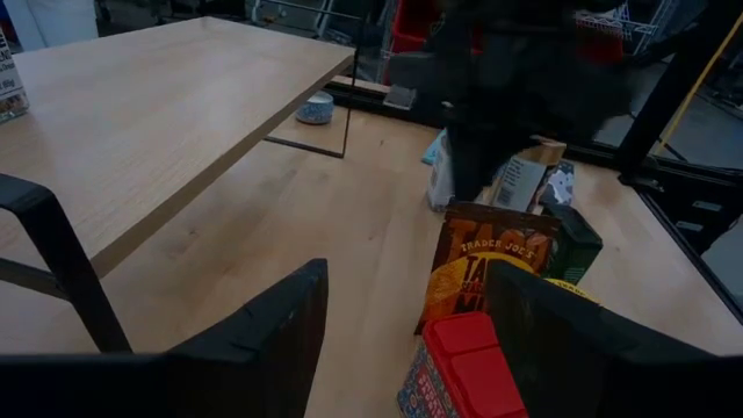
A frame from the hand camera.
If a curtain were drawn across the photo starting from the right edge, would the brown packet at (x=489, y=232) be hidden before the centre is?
yes

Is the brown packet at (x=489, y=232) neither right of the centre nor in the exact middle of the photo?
no

